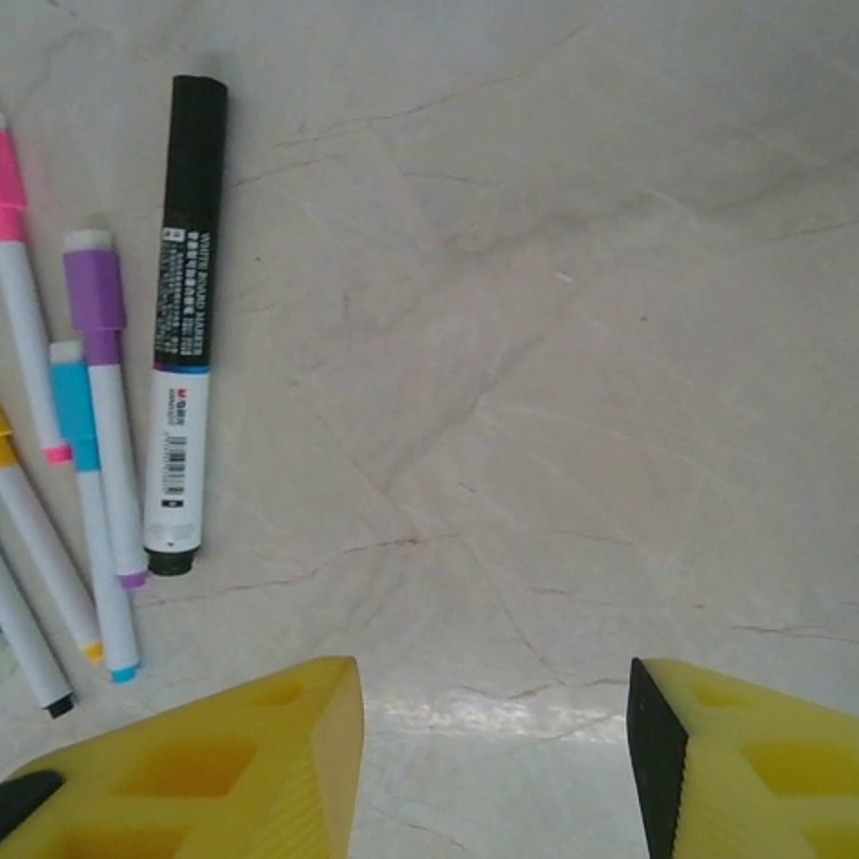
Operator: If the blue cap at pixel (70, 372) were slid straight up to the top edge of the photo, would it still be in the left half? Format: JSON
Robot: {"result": "yes"}
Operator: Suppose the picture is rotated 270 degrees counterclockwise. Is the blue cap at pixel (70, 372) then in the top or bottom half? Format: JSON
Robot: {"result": "top"}
